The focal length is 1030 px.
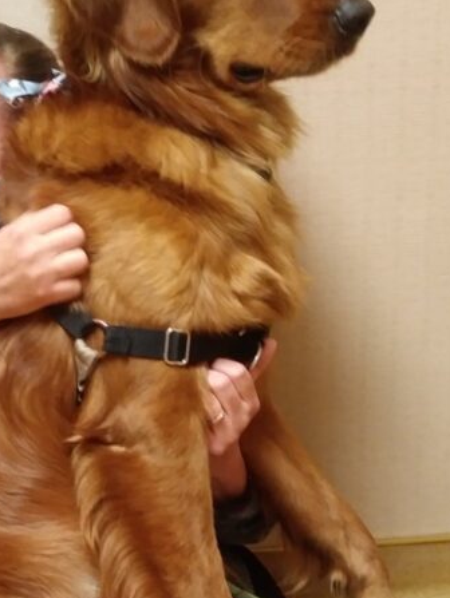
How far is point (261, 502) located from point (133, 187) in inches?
23.4

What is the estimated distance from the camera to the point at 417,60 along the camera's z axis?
6.43 ft

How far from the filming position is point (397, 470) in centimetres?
212

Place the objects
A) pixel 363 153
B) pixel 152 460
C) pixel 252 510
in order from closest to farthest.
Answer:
pixel 152 460, pixel 252 510, pixel 363 153

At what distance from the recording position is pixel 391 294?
205 centimetres

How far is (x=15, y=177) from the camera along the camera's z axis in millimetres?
1424

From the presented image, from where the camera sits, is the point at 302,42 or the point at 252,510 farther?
the point at 252,510

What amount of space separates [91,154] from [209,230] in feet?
0.60

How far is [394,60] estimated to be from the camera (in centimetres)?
195

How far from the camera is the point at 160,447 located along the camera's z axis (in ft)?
4.23

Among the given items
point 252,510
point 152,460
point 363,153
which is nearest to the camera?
point 152,460

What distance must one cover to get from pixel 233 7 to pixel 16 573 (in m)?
0.79

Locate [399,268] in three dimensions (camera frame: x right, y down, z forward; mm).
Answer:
(334, -55, 2045)

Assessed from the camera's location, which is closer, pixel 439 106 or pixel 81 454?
pixel 81 454

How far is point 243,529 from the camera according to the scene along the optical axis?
1.67 m

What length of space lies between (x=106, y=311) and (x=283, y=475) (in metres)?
0.48

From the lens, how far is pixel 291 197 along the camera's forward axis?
77.9 inches

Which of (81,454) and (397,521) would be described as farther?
(397,521)

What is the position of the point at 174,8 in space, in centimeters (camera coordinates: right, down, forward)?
(-7, -37, 137)

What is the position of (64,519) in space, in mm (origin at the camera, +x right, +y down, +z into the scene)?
(-210, 290, 1326)

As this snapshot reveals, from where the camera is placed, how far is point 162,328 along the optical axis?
1.30 metres

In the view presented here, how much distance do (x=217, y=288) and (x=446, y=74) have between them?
0.85 metres

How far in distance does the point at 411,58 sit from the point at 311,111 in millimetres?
200
